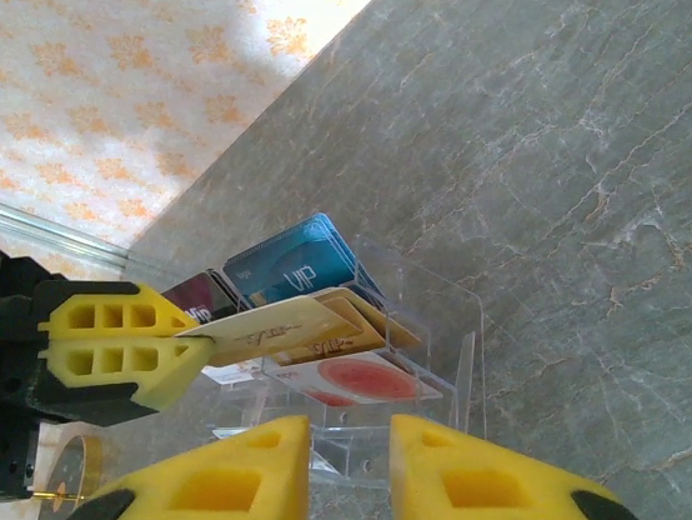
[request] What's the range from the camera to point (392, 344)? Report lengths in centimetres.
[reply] 22.8 cm
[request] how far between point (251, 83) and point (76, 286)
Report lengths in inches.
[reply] 18.2 in
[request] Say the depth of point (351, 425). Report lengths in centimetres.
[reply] 31.3 cm
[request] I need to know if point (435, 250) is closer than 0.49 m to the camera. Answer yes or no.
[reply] yes
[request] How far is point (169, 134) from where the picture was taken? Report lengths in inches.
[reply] 26.7 in
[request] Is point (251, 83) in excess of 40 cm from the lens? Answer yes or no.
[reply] yes
